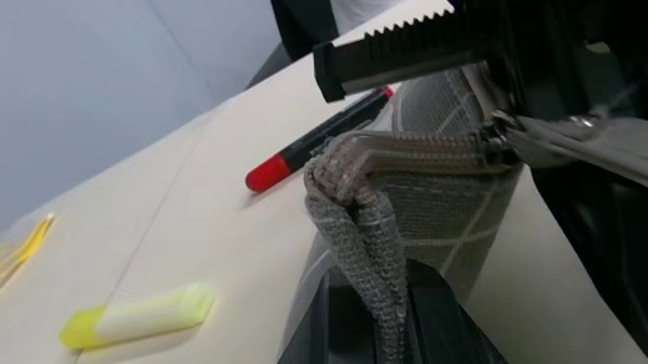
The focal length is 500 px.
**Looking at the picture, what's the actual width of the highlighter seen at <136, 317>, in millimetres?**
24 millimetres.

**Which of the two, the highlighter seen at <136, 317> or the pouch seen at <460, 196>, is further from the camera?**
The highlighter.

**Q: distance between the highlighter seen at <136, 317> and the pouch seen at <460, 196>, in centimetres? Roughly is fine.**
27 centimetres.

